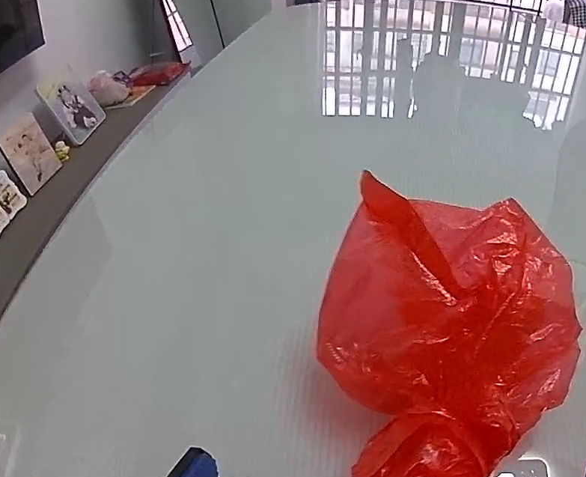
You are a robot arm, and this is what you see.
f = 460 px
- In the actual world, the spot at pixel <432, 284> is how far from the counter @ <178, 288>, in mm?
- 157 mm
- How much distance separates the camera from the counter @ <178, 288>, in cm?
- 25.3 cm
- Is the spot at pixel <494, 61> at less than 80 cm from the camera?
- Yes
